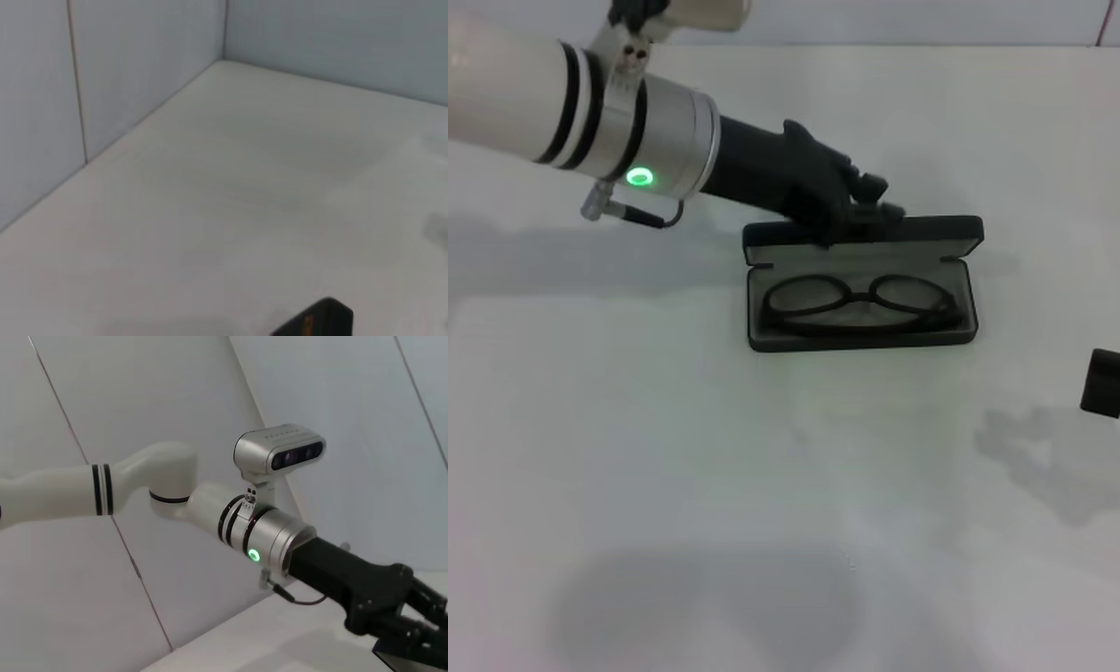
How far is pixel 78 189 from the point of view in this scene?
0.407 meters

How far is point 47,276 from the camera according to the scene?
32.3 centimetres

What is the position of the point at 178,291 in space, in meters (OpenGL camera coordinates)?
(-0.031, -0.091, -0.321)

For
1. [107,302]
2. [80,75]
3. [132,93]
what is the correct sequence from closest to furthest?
1. [107,302]
2. [80,75]
3. [132,93]

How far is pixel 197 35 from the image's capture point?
61.4 cm

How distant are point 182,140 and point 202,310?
232 millimetres

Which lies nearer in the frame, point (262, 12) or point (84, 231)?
point (84, 231)

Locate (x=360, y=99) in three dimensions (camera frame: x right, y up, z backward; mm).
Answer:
(210, 105, -639)

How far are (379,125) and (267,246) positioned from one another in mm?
292

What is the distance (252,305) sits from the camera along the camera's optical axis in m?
0.316

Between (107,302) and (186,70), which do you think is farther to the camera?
(186,70)

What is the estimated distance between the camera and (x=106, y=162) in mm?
445

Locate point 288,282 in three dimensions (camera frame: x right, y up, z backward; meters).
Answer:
(0.054, -0.089, -0.337)

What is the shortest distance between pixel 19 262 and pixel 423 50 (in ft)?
1.913

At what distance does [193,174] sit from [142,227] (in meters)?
0.093

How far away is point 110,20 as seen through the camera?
41.2 cm

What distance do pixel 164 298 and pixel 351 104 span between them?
426mm

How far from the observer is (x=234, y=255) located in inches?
13.98

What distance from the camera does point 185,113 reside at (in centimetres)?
55.0

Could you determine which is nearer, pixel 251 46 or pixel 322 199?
pixel 322 199

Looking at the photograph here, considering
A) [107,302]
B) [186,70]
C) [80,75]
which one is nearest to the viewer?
[107,302]

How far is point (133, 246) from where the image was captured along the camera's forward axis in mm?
354

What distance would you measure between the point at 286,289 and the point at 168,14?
357mm
